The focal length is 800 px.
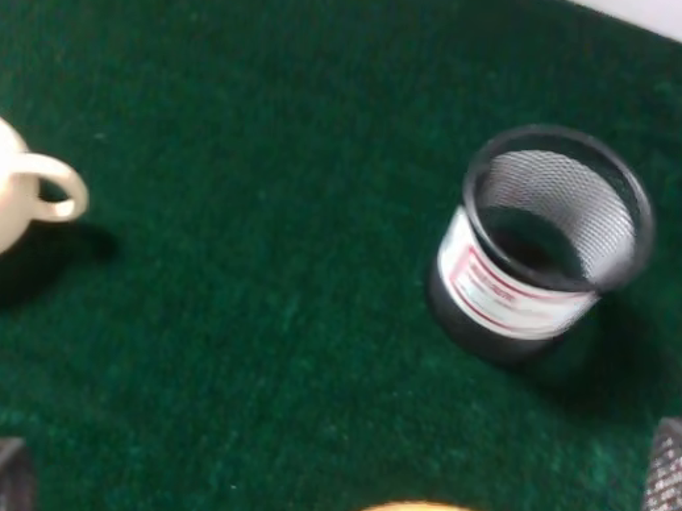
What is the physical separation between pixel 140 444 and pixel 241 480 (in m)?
0.052

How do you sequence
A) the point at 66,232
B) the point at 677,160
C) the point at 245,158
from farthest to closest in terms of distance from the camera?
the point at 677,160, the point at 245,158, the point at 66,232

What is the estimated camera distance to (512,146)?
1.289 ft

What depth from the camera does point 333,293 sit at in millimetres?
440

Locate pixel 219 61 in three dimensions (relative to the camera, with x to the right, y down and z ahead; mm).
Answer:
(-76, -121, 503)

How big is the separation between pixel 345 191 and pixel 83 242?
0.493ft

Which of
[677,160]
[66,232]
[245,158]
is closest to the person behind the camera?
[66,232]

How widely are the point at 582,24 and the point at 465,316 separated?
10.30 inches

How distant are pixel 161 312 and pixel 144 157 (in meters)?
0.098

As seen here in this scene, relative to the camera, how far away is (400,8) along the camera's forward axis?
1.792 ft

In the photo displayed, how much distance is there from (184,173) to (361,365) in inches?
5.94

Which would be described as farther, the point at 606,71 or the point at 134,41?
the point at 606,71

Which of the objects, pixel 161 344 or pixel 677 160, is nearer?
pixel 161 344

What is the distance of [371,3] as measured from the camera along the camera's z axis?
54.5cm

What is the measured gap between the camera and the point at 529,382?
43.2 cm

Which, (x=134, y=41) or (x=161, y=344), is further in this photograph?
(x=134, y=41)

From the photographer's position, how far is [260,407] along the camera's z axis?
0.404 metres

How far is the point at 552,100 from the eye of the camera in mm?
527

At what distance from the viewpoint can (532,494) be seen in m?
0.404

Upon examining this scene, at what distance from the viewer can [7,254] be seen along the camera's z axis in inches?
16.61

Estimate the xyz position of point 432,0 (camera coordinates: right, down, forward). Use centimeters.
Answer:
(6.2, -17.2, 55.4)

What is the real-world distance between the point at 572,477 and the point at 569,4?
13.00 inches

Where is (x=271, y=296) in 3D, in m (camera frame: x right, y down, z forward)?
(-0.038, 0.023, 0.433)
